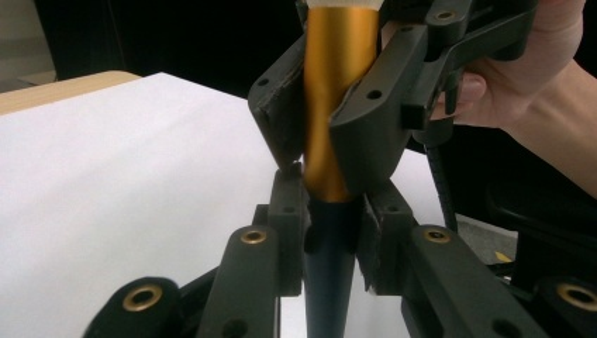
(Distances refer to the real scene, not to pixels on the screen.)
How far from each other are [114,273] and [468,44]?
23.8 centimetres

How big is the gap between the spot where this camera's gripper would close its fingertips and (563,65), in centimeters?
12.3

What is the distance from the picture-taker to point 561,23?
115 mm

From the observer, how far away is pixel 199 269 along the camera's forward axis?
225mm

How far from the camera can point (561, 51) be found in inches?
5.04

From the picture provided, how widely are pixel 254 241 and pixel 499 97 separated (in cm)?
16.0

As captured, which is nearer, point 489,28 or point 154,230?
point 489,28

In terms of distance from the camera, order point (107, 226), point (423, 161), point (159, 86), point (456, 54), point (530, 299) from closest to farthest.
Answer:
point (530, 299) → point (456, 54) → point (107, 226) → point (423, 161) → point (159, 86)

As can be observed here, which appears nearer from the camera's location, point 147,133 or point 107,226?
point 107,226

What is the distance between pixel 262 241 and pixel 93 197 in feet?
0.848

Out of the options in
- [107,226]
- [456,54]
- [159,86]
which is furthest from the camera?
[159,86]

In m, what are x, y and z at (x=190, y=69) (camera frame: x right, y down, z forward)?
(-0.425, -0.390, 1.195)

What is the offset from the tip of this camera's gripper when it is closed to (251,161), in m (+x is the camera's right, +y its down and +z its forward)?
(-0.067, -0.017, 0.252)

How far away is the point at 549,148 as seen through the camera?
0.188 meters

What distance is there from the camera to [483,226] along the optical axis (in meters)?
1.552

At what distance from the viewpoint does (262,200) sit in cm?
30.7

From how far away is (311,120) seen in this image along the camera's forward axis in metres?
0.074

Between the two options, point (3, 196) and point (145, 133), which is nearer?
point (3, 196)

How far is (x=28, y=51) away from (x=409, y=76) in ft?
6.071

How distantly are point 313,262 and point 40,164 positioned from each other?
31.7 centimetres

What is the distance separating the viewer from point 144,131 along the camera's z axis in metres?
0.372

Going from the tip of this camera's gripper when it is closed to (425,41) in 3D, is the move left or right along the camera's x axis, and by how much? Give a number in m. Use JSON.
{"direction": "right", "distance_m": 0.024}

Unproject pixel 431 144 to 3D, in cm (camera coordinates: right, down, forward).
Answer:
(7.5, -1.4, 17.3)

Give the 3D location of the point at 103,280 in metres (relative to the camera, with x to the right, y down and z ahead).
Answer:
(-0.130, 0.075, 0.202)

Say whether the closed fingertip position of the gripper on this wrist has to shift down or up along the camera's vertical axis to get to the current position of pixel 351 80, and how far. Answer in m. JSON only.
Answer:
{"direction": "up", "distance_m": 0.027}

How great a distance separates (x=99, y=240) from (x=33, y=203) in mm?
71

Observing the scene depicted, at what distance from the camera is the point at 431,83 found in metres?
0.076
